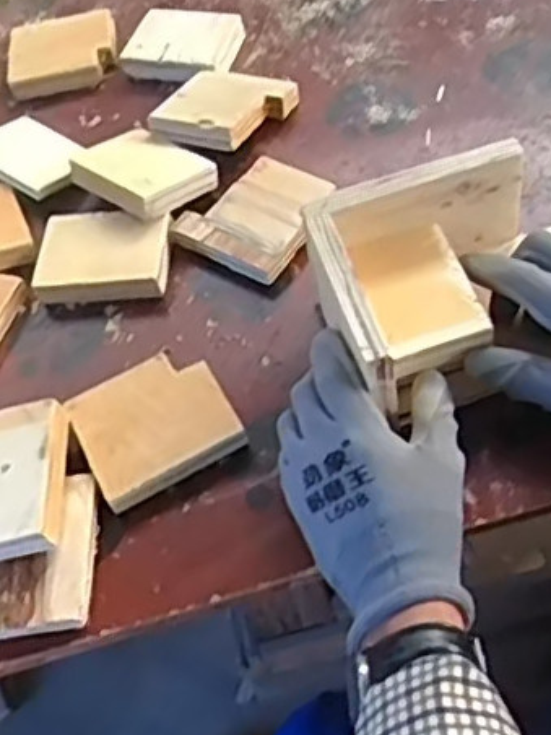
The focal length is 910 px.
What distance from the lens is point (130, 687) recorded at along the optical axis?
3.759ft

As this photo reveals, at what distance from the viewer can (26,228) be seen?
0.677 metres

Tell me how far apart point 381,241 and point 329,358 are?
0.304 feet

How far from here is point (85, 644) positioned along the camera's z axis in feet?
1.698

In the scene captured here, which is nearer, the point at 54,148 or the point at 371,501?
the point at 371,501

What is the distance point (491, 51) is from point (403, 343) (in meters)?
0.343

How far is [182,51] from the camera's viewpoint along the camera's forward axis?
75.6 centimetres

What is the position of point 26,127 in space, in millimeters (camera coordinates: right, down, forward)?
(-200, -194, 748)

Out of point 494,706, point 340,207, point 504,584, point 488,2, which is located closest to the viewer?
point 494,706

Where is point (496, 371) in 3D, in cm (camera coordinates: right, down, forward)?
(13.1, 0.2, 52.7)

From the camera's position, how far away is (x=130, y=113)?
2.475 feet

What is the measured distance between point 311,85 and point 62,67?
0.216m

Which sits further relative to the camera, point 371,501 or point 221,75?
point 221,75

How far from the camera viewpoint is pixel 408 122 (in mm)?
703

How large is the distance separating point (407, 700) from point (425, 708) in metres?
0.011

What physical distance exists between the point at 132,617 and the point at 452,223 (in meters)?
0.307

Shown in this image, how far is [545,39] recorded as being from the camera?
0.725 metres

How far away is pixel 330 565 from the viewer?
0.488 m

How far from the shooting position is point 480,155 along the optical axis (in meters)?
0.544

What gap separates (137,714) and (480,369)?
30.79 inches

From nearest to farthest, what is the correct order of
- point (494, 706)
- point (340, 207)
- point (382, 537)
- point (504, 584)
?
point (494, 706) → point (382, 537) → point (340, 207) → point (504, 584)

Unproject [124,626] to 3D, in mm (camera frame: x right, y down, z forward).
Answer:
(-83, 143, 513)
